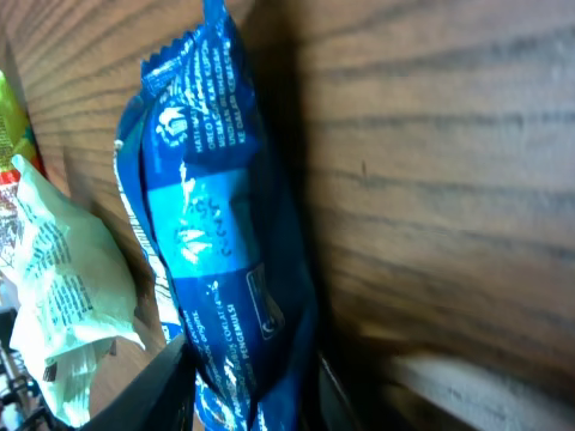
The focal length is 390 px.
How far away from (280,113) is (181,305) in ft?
0.149

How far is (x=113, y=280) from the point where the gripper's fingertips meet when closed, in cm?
8.6

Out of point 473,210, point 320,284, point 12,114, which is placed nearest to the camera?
point 473,210

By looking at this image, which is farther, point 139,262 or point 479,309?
point 139,262

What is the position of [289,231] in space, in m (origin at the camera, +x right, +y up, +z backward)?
(0.000, -0.003, -0.081)

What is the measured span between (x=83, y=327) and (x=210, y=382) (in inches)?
3.28

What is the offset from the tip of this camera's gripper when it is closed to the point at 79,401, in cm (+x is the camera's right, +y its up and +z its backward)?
(-8.5, -5.0, -7.3)

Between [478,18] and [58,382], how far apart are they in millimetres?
184

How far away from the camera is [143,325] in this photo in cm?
19.1

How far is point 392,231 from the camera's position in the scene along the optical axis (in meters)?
0.074

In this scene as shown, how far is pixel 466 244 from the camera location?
6.5 cm

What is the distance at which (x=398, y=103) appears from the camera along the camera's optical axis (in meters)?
0.066

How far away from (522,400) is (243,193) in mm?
57

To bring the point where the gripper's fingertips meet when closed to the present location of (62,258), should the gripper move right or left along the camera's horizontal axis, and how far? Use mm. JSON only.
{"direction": "left", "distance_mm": 83}

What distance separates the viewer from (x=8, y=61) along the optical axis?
0.235 meters

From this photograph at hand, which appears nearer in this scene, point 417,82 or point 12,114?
point 417,82

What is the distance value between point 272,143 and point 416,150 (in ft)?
0.089

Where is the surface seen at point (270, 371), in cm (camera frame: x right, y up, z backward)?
(-0.3, -3.0, -7.5)

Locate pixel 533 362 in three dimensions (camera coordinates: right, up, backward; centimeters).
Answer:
(3.8, -2.3, -6.3)

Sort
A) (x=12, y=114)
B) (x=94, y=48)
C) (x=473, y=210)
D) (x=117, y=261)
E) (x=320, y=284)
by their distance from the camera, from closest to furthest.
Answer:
(x=473, y=210), (x=320, y=284), (x=94, y=48), (x=117, y=261), (x=12, y=114)

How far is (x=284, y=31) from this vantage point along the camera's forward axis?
0.254ft

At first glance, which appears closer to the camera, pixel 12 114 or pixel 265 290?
pixel 265 290

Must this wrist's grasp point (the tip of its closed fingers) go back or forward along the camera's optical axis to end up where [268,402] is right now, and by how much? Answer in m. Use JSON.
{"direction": "back", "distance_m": 0.019}

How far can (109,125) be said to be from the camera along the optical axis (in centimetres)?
14.9

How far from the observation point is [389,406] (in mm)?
87

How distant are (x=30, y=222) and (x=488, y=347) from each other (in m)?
0.184

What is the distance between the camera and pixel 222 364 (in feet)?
0.243
